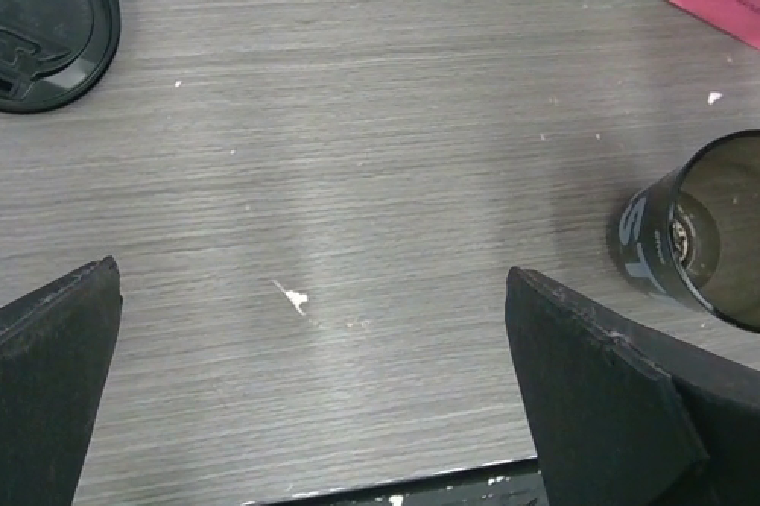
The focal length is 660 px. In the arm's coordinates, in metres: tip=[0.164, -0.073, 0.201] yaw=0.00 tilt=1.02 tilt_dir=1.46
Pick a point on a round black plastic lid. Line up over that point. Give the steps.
Round black plastic lid: at (15, 9)
Going straight down, the gripper lands at: (251, 290)
Offset right in the image ~ -0.120 m
Offset up in the image ~ 0.138 m
Image right, in the arm's axes = (cos(yaw), sin(yaw)) = (cos(0.00), sin(0.00)) = (1.000, 0.000)
Image up, in the arm's axes = (-sin(yaw), cos(yaw)) = (0.000, 1.000)
Move = offset right * image right + offset up * image up = -0.120 * (1.000, 0.000) + 0.138 * (0.000, 1.000) = (-0.120, 0.138) m
Goal = tip + move = (0.164, -0.073) + (-0.120, 0.138) = (0.044, 0.065) m
Distance to move = sqrt((-0.120)**2 + 0.138**2) = 0.183 m
Lined up before the move (within 0.02 m)? 0.183 >= 0.02, so no
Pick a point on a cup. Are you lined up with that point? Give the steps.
Cup: at (718, 246)
Going straight down, the gripper lands at: (251, 290)
Offset right in the image ~ 0.229 m
Offset up in the image ~ 0.021 m
Image right, in the arm's axes = (cos(yaw), sin(yaw)) = (cos(0.00), sin(0.00)) = (1.000, 0.000)
Image up, in the arm's axes = (-sin(yaw), cos(yaw)) = (0.000, 1.000)
Move = offset right * image right + offset up * image up = 0.229 * (1.000, 0.000) + 0.021 * (0.000, 1.000) = (0.229, 0.021) m
Goal = tip + move = (0.164, -0.073) + (0.229, 0.021) = (0.393, -0.052) m
Distance to move = sqrt(0.229**2 + 0.021**2) = 0.230 m
Lined up (within 0.02 m)? 0.230 >= 0.02, so no
